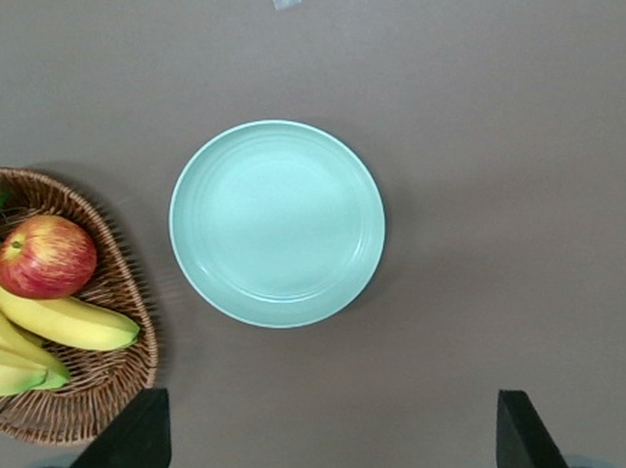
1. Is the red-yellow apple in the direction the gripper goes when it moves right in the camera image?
No
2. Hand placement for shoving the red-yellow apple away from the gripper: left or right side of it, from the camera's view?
Right
